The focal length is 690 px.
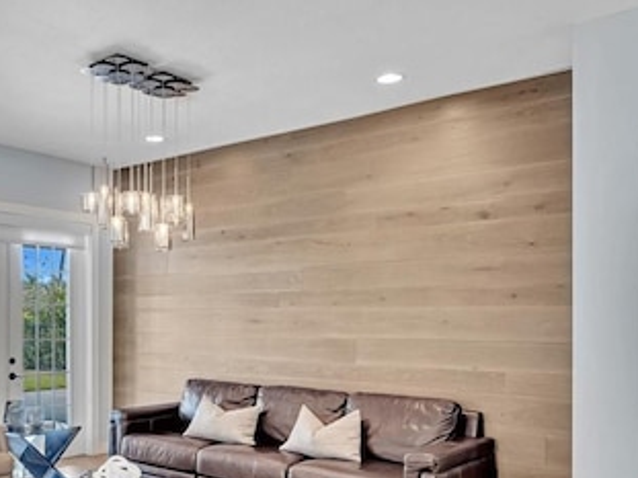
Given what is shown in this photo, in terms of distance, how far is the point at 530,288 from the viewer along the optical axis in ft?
15.4

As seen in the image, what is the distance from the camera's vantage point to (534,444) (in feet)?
14.9

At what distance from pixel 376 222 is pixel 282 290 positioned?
1003 millimetres

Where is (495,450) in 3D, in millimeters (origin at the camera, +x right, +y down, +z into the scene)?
(1151, 1408, 4674)

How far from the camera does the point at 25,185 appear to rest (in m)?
6.22

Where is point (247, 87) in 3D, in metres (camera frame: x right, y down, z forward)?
(-0.50, -1.00, 4.79)

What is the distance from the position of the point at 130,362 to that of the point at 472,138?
12.8ft

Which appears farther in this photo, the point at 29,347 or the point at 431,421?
the point at 29,347

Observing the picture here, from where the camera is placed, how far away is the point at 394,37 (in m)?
4.12

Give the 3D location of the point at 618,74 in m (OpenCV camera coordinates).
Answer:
(1.48, -0.80, 3.96)

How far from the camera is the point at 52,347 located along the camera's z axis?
642cm

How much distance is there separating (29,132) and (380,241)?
3.01 m

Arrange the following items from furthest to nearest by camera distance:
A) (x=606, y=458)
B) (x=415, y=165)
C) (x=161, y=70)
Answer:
1. (x=415, y=165)
2. (x=161, y=70)
3. (x=606, y=458)

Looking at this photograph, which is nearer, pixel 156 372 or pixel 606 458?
pixel 606 458

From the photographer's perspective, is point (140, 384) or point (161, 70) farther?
point (140, 384)

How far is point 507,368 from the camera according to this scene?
4.70m

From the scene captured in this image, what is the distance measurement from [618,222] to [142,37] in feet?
8.81

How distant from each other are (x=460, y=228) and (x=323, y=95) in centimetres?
131

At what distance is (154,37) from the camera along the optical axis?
3.92 m

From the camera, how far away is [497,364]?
187 inches

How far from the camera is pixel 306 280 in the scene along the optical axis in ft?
18.7

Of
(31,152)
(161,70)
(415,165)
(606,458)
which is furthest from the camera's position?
(31,152)

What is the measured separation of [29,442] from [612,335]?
14.7 feet
